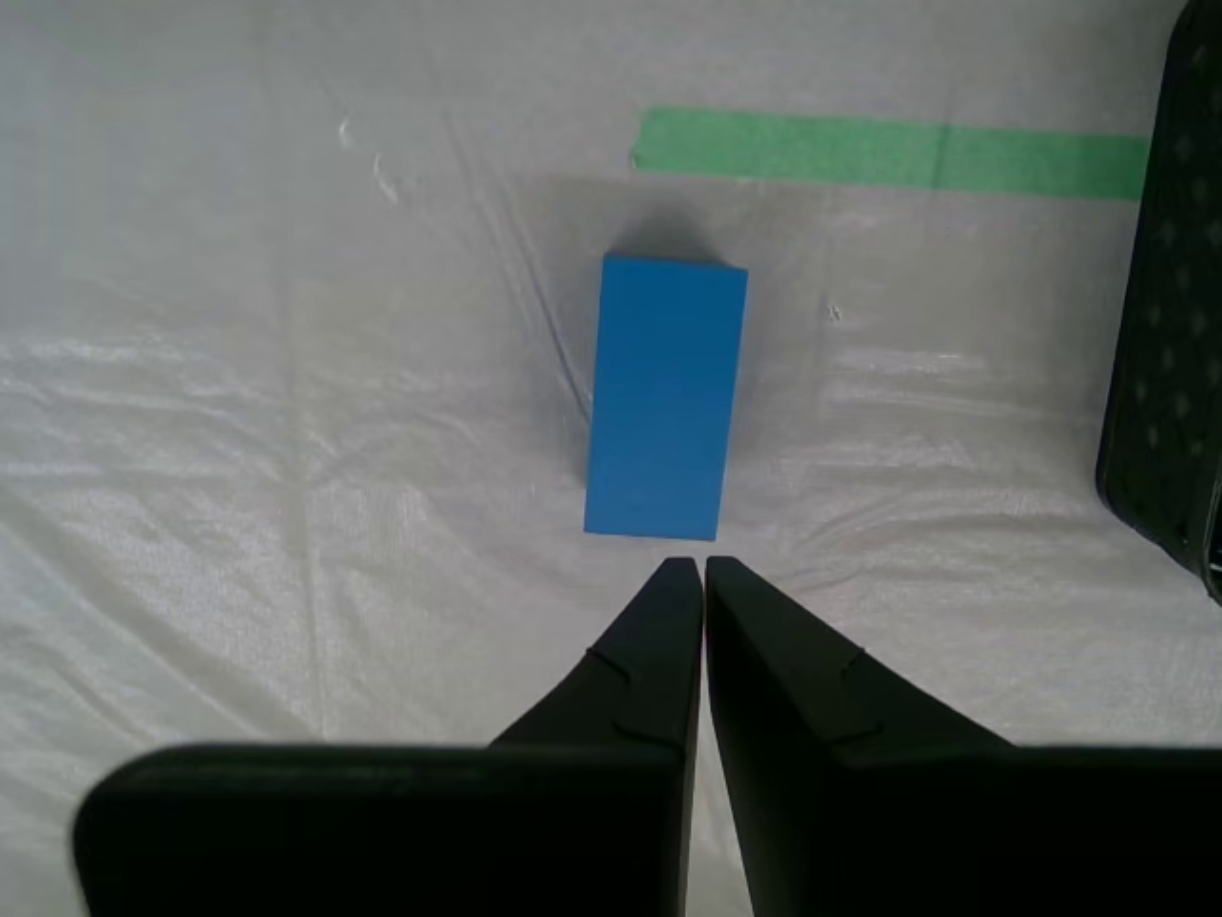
**How wide does the hand have to open to take the blue block? Report lengths in m. Roughly is fine. Digits only.**
0.04

**Whats the length of the blue block
Report lengths in m. Roughly is fine. Digits only.**
0.08

**So how far away from us is the black basket in this picture? Report lengths in m. Roughly is fine. Digits only.**
0.23

**Depth reading at the blue block? Report lengths in m. Roughly is fine. Digits only.**
0.21

